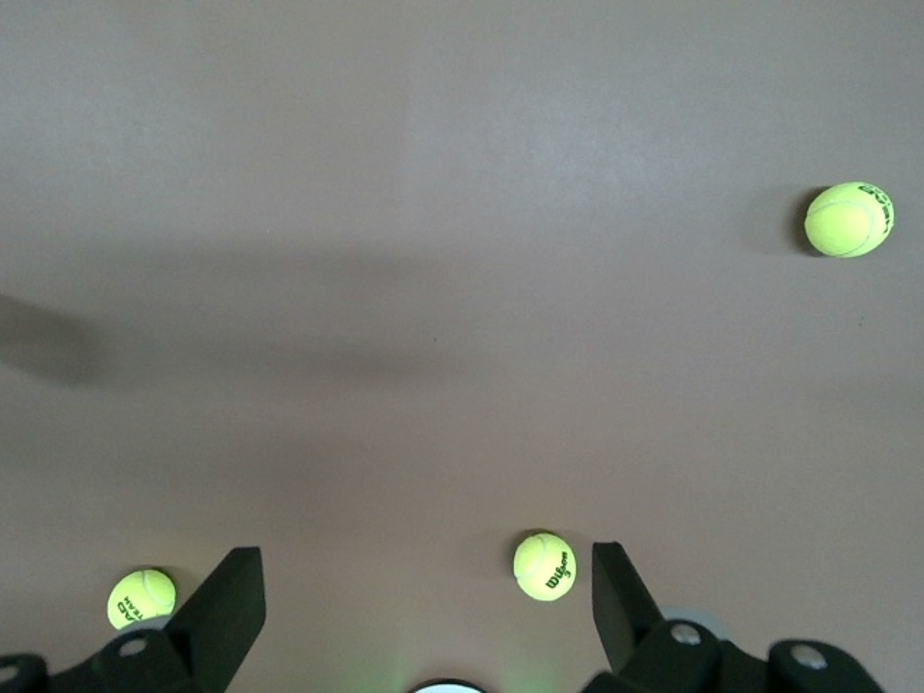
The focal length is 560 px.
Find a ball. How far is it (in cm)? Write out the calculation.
Location: (852, 217)
Edges: (832, 186), (865, 252)
Apparent span = sqrt((865 - 832)**2 + (252 - 186)**2) = 74 px
Actual span ~ 6.5 cm
Depth = focal length * actual span / apparent span = 560 * 6.5 / 74 = 49.2 cm
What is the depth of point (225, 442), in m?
0.614
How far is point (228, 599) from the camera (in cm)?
12.7
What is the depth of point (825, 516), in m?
0.618
